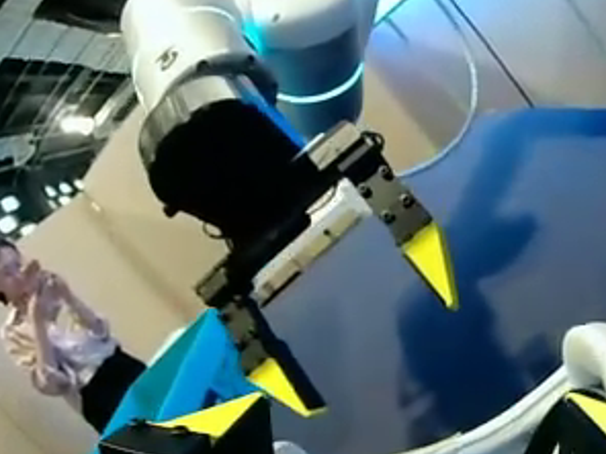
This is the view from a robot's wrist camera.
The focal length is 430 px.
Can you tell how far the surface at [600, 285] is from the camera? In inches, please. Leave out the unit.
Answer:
10.8
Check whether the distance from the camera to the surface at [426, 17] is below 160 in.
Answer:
yes
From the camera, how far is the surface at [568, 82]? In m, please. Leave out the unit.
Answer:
1.875
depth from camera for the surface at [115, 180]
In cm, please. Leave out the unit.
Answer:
261.2
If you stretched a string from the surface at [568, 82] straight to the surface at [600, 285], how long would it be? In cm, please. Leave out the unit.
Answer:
212.6
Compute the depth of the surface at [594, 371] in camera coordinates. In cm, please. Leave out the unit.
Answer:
11.6
